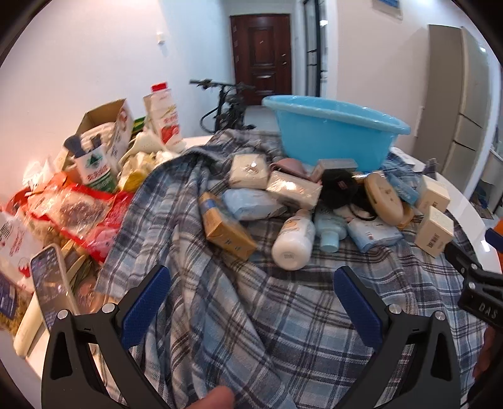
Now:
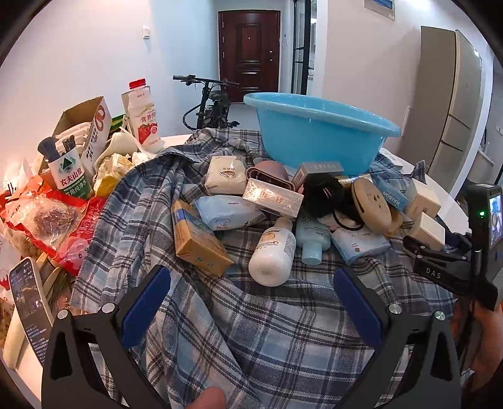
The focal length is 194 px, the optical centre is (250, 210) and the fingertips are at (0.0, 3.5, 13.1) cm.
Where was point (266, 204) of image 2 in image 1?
[288, 193]
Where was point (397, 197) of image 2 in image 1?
[408, 192]
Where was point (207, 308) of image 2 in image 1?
[234, 289]
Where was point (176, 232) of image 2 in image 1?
[206, 218]
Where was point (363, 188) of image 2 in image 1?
[375, 182]
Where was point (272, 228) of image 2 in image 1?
[293, 217]
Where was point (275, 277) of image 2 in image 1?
[296, 260]
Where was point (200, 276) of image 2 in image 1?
[226, 261]
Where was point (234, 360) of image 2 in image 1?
[257, 337]
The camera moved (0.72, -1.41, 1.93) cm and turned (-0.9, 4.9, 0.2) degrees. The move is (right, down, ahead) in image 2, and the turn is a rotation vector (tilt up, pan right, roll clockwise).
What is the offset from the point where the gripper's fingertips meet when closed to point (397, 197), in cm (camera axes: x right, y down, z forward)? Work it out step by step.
Same point in image 1: (408, 192)
Lens distortion: too large to triangulate
Depth ≈ 22.7 cm
Right of the camera ≈ 21.9 cm
Down from the camera ≈ -2.1 cm
Offset = (right, down, depth) − fingertips = (21.9, -2.1, 22.7) − (0.0, 3.5, 13.1) = (21.9, -5.6, 9.6) cm
Between the fingers? no
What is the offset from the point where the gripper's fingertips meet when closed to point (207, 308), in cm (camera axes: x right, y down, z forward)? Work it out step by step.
Same point in image 1: (234, 289)
Lens distortion: too large to triangulate
Depth ≈ 14.7 cm
Right of the camera ≈ -3.6 cm
Down from the camera ≈ 8.3 cm
Offset = (right, down, depth) − fingertips = (-3.6, 8.3, 14.7) − (0.0, 3.5, 13.1) = (-3.6, 4.8, 1.6) cm
Between the fingers? no
